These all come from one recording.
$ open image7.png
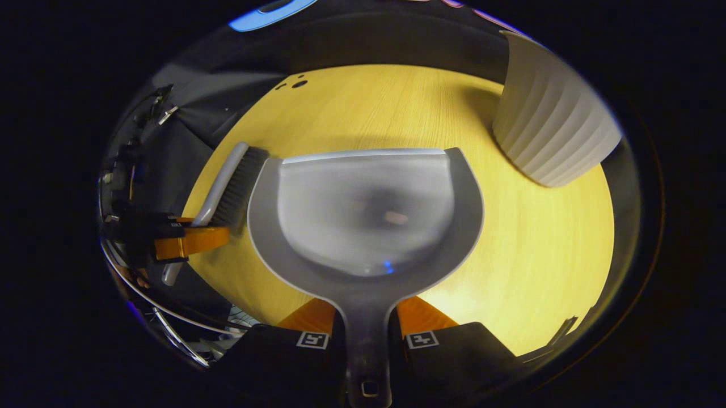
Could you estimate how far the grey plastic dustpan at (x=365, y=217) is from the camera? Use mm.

160 mm

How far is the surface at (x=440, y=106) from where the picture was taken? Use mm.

258 mm

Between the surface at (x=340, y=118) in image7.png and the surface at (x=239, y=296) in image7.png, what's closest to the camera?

The surface at (x=239, y=296) in image7.png

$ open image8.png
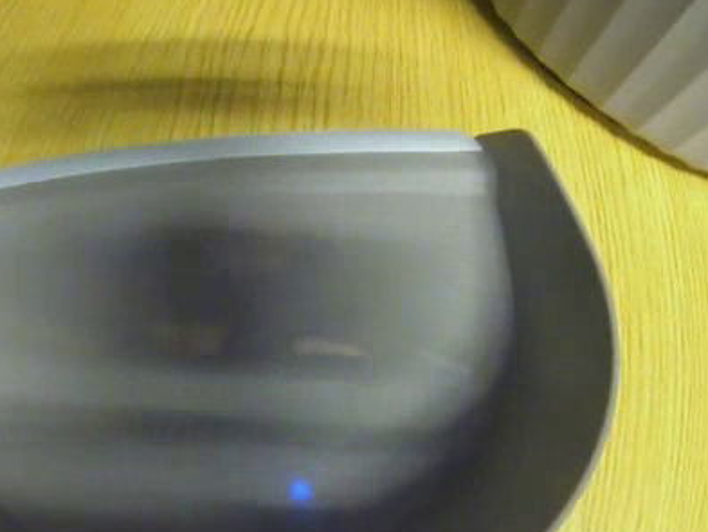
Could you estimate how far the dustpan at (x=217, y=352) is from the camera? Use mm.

137 mm

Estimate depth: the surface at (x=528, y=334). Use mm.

145 mm

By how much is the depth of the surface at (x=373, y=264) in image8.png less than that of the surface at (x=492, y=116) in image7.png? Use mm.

85 mm

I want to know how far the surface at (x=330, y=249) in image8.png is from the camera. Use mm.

150 mm

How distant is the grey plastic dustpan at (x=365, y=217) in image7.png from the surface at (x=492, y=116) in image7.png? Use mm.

329 mm

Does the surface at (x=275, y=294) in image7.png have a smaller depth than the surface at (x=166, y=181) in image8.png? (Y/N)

N

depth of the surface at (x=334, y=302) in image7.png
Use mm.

104 mm

